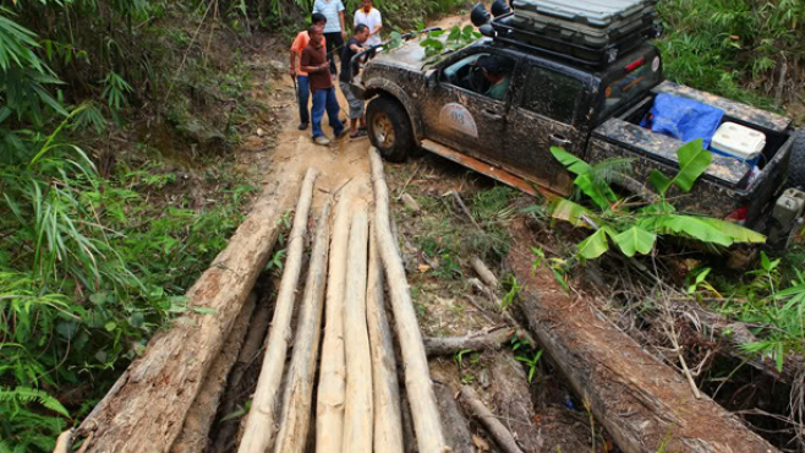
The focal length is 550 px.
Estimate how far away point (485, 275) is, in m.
5.184
